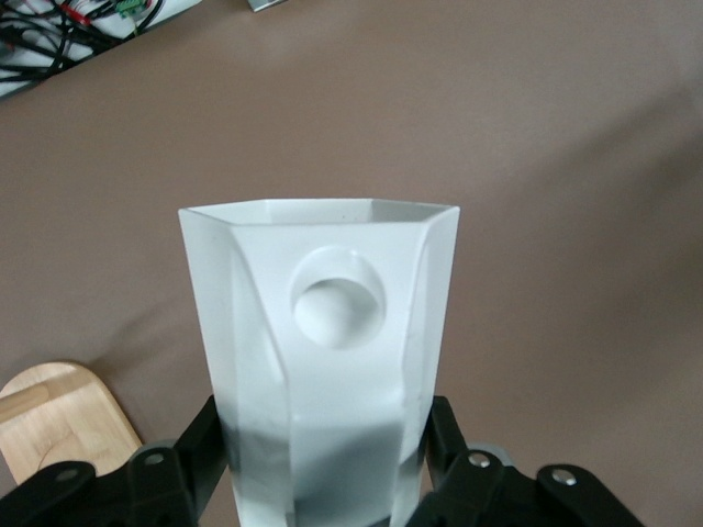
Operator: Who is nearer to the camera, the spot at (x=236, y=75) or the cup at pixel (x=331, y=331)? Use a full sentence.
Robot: In the depth comparison of the spot at (x=236, y=75) and the cup at pixel (x=331, y=331), the closer one is the cup at pixel (x=331, y=331).
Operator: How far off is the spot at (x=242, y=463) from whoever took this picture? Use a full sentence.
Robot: The image puts the spot at (x=242, y=463) at a depth of 5 inches.
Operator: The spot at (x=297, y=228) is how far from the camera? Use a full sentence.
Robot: In camera coordinates, the spot at (x=297, y=228) has a depth of 4 inches.
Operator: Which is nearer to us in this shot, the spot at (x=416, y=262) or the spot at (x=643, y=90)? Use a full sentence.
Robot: Comparing the spot at (x=416, y=262) and the spot at (x=643, y=90), the smaller distance from the camera belongs to the spot at (x=416, y=262).
